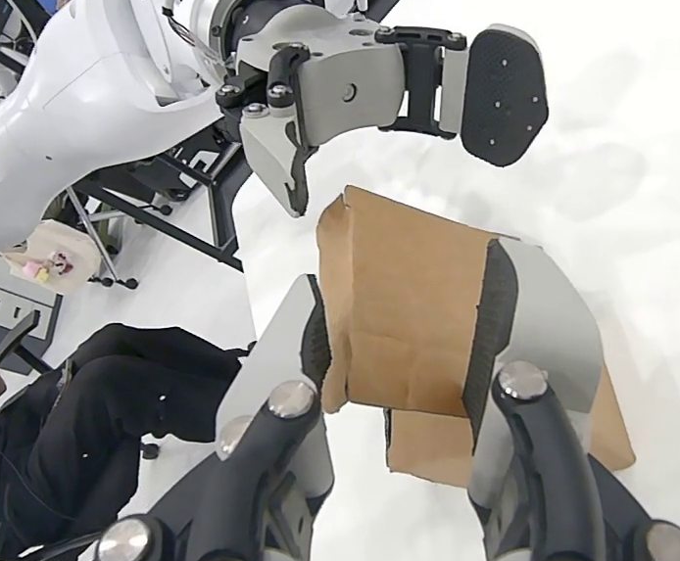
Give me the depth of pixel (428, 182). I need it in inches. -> 14.5
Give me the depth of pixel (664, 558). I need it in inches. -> 2.4
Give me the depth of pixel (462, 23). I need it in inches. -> 16.2
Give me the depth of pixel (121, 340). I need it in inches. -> 38.5
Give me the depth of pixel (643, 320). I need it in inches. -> 8.6
